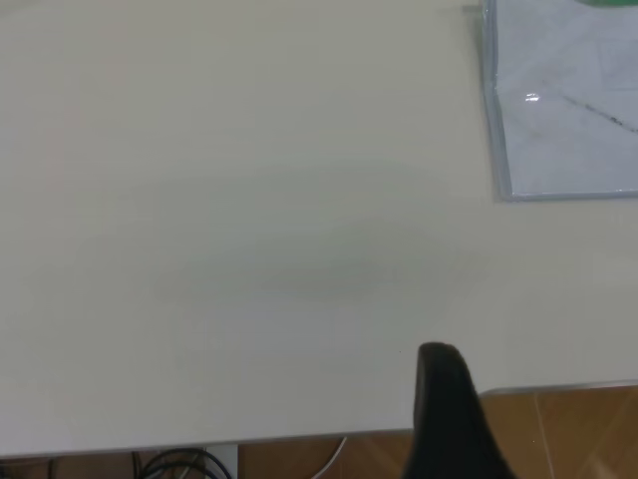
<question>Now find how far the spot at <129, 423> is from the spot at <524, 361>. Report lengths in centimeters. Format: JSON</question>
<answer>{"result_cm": 30.2}</answer>
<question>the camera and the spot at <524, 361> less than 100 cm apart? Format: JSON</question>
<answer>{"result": true}</answer>
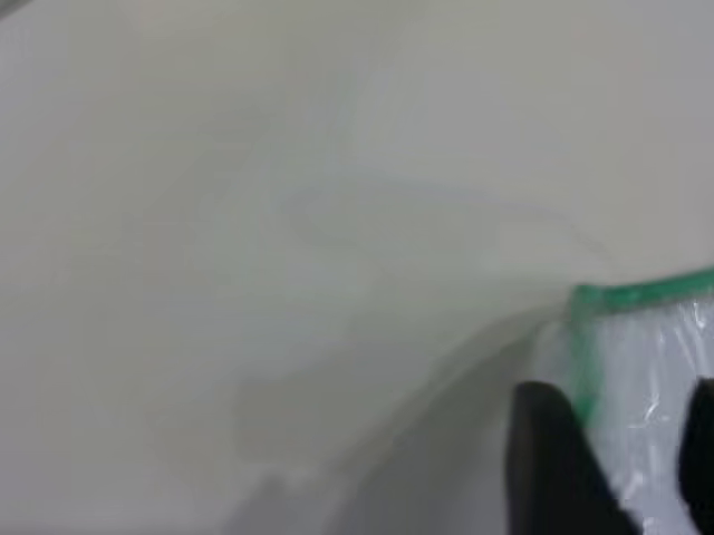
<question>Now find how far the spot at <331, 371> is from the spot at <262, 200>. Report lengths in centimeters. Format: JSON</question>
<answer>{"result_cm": 7.9}</answer>
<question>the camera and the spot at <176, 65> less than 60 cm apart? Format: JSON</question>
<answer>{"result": true}</answer>
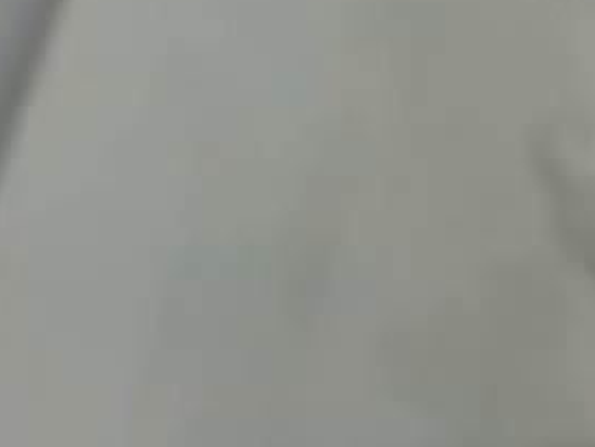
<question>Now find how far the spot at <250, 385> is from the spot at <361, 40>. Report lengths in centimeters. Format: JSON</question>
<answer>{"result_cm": 18.4}</answer>
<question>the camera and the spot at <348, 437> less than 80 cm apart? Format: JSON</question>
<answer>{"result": true}</answer>
